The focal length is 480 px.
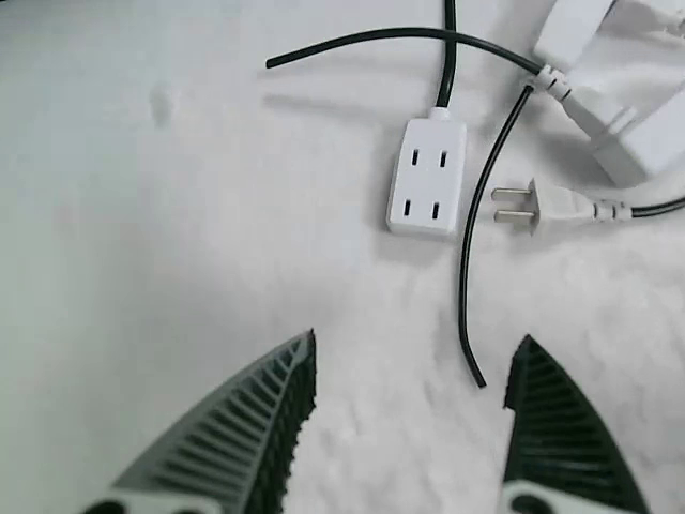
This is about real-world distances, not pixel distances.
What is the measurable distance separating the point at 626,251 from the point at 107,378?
25.0cm

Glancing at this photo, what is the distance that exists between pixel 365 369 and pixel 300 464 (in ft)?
0.17

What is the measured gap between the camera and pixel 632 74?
0.20 metres

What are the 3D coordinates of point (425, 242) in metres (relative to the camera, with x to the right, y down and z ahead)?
(0.037, -0.007, 0.217)

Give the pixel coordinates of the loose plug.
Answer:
(537, 207)

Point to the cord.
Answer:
(655, 209)

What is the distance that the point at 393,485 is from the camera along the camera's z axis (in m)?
0.21

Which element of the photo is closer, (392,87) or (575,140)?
(575,140)

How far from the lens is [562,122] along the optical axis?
0.21 metres

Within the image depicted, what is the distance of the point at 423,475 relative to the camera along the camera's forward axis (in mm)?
206

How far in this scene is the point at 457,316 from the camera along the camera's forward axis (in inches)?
8.26

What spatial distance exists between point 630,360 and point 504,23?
0.16 m

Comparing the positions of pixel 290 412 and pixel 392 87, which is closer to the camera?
pixel 290 412

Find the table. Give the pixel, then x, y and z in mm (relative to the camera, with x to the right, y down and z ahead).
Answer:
[130, 214], at (-114, -23, 259)

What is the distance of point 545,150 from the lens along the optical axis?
21.0cm

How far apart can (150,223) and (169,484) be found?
0.20 metres

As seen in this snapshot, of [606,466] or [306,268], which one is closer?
[606,466]

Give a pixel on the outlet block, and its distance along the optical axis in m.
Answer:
(428,177), 0.202 m

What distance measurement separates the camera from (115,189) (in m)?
0.26

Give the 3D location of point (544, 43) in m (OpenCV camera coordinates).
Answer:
(0.077, -0.083, 0.187)

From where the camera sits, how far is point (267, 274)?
23.5 cm
